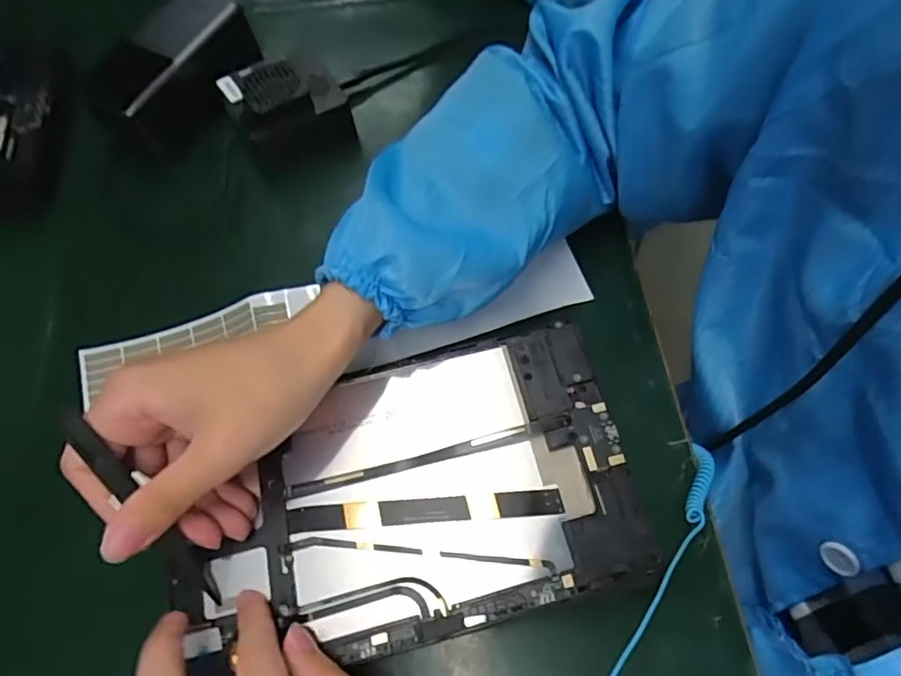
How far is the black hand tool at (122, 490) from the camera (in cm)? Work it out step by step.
Opposite edges: (67, 416), (220, 604)
Actual size across the line of sight: about 10.9 cm
Size in pixels = sqrt((220 - 67)^2 + (604 - 416)^2) = 242 px
Focal length: about 550 px
Depth = focal length * actual size / size in pixels = 550 * 10.9 / 242 = 24.8 cm
